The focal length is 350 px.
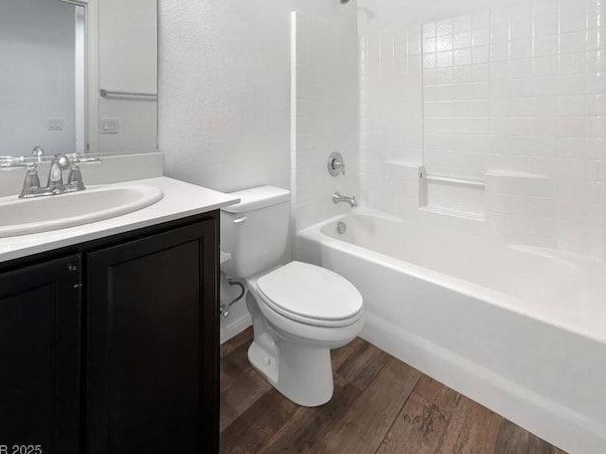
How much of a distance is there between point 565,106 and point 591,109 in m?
0.11

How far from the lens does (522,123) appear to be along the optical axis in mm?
1916

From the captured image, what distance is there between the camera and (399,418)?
1.43m

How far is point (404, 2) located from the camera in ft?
7.45

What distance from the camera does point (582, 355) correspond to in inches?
48.2

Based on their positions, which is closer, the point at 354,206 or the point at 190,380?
the point at 190,380

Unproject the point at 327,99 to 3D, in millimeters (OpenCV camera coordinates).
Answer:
(160, -827, 2259)

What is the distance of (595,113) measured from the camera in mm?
1704

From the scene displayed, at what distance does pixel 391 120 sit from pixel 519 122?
0.78 metres

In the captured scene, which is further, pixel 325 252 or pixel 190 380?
pixel 325 252

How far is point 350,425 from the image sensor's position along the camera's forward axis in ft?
4.59

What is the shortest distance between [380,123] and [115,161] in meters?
1.78

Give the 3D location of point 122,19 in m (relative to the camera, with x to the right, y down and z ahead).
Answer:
(-0.69, -0.80, 1.33)

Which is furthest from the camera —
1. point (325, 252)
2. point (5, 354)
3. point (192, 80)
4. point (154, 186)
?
point (325, 252)

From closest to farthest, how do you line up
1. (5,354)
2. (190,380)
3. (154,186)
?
(5,354) < (190,380) < (154,186)

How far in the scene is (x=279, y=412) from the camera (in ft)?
4.79

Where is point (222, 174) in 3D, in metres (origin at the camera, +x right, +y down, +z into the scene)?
(-0.40, -0.26, 1.74)

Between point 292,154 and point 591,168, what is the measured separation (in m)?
1.54

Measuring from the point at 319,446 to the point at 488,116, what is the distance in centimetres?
190

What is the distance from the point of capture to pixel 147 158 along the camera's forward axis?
1.44m

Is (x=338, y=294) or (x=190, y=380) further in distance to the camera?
(x=338, y=294)

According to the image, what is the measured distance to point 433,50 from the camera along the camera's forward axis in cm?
218

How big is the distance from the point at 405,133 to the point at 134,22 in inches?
67.4
